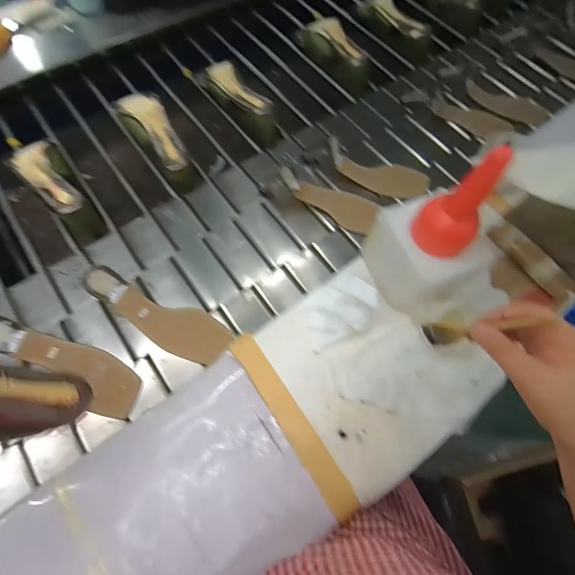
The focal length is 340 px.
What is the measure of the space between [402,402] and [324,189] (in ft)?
1.470

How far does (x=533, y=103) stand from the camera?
0.764 meters

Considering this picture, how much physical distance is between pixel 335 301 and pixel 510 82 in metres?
0.757

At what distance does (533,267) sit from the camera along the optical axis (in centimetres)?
51.5

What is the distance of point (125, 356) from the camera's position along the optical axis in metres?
0.509

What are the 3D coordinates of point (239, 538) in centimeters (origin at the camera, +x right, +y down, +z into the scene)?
(-5.3, 28.2, 38.1)

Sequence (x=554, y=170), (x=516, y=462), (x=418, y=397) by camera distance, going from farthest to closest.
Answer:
(x=516, y=462) → (x=418, y=397) → (x=554, y=170)

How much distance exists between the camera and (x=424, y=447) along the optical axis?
42.1 centimetres

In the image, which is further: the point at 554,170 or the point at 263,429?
the point at 263,429

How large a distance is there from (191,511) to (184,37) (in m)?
0.939

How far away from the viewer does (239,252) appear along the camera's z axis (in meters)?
0.592

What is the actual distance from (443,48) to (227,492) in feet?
3.274

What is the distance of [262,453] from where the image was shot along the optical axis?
1.348ft

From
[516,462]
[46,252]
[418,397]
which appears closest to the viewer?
[418,397]

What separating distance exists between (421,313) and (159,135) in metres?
0.539

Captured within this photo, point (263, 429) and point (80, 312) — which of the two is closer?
point (263, 429)

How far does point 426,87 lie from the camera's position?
804mm

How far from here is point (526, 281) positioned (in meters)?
0.518

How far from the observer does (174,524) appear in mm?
391

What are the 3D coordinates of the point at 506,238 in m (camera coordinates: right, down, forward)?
(0.341, -0.077, 0.528)

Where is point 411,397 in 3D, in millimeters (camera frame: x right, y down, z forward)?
(163, 145, 448)

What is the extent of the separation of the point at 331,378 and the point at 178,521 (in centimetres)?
24.4

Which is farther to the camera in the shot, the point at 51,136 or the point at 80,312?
the point at 51,136
